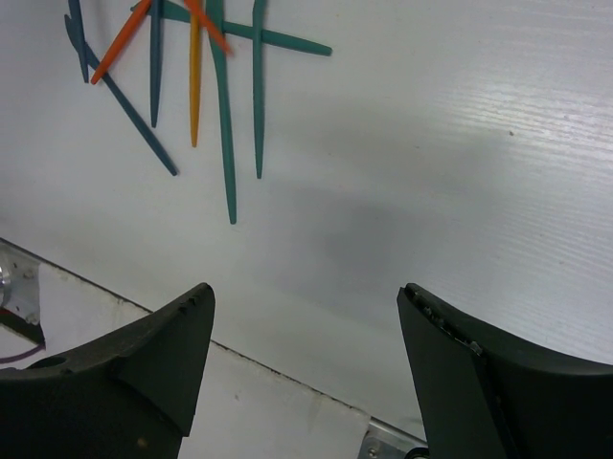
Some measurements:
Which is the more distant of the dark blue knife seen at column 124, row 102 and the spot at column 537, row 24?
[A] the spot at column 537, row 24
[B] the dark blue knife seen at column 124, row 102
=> [B]
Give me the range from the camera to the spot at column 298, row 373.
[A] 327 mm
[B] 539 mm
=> [A]
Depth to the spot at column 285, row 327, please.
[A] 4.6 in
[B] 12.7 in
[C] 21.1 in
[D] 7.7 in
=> [B]
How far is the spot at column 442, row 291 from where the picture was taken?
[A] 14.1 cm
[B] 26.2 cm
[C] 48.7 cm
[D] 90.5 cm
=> [B]
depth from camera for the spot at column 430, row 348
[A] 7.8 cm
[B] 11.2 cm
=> [B]
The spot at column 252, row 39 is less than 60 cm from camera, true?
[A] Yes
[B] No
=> [A]
